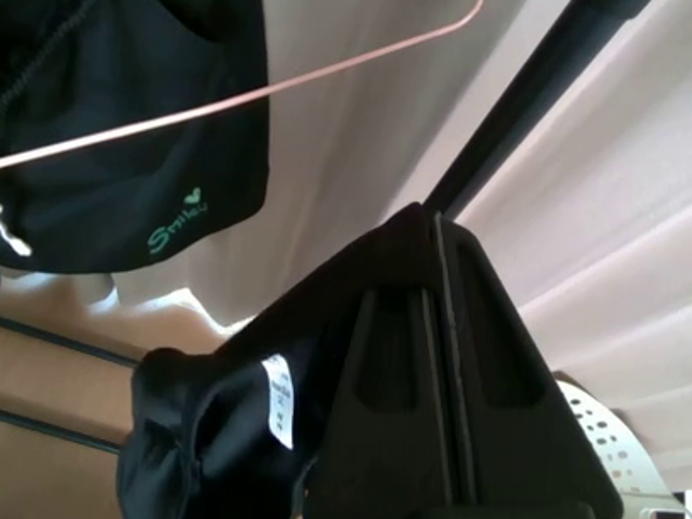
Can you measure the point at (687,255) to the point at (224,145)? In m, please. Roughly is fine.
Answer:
0.54 metres
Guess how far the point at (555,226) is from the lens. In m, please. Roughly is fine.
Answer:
0.64 metres
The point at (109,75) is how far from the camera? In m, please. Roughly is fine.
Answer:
0.34 metres
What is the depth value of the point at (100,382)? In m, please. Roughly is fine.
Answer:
1.18 metres
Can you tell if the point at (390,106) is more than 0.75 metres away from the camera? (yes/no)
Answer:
no
